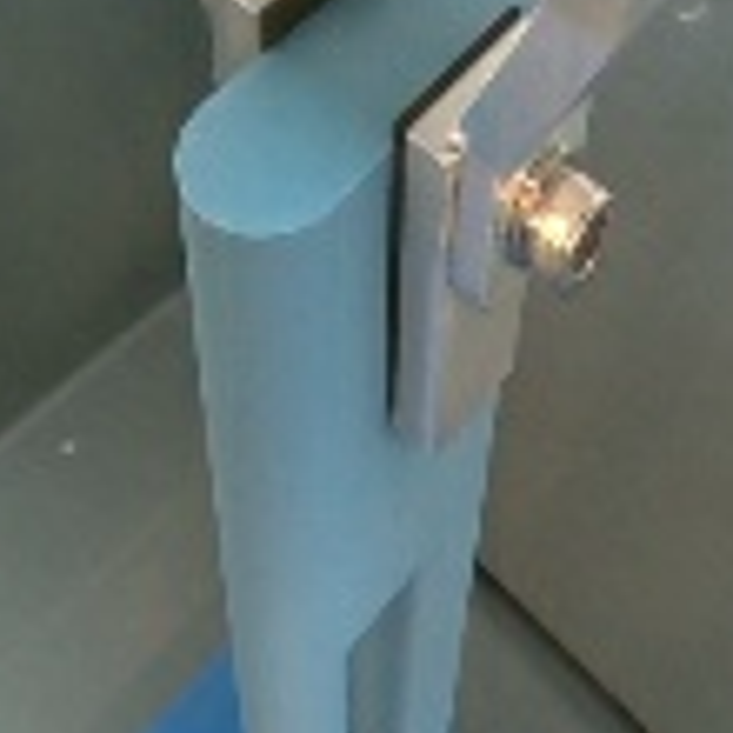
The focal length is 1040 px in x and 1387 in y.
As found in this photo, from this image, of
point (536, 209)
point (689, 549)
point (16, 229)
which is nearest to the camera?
point (536, 209)

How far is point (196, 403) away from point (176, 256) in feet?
0.154

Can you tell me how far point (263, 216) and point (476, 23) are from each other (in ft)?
0.120

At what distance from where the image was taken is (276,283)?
4.68 inches

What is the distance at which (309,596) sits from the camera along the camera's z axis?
155 millimetres

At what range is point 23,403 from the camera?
13.95 inches

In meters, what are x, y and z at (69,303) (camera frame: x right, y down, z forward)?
(-0.102, -0.016, 0.359)

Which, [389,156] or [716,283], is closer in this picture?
[389,156]

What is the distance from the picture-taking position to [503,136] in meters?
0.115

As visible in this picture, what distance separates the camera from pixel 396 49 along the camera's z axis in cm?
13.1

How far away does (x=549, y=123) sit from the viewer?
112mm

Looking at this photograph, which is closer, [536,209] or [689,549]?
[536,209]

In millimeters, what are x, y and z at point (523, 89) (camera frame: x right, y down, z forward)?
(16, -21, 112)

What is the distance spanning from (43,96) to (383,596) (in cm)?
20.8

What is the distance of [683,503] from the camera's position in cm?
31.2

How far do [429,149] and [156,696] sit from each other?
0.221 metres

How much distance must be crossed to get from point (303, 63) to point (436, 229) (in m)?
0.023

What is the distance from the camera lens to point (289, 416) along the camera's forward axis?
0.132 metres

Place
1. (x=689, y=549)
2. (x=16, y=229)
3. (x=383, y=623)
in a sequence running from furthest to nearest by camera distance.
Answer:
(x=16, y=229) → (x=689, y=549) → (x=383, y=623)

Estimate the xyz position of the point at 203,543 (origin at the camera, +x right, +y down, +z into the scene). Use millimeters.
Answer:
(-54, 44, 338)

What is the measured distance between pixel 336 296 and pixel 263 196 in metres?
0.013

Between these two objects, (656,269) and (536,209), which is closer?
(536,209)

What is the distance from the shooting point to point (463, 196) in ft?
0.393
